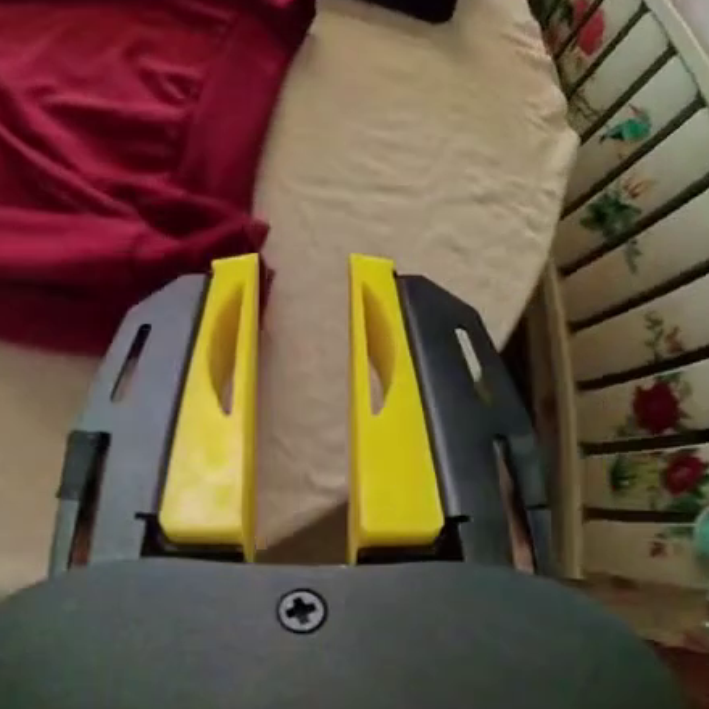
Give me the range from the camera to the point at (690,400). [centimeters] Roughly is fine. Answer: Approximately 60cm
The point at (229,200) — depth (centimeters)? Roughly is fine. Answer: Approximately 28cm
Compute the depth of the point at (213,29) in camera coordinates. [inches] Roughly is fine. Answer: Approximately 12in
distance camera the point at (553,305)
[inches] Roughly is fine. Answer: Approximately 35in
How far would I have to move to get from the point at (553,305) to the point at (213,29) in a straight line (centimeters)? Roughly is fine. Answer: Approximately 82cm
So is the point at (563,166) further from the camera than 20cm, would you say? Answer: Yes
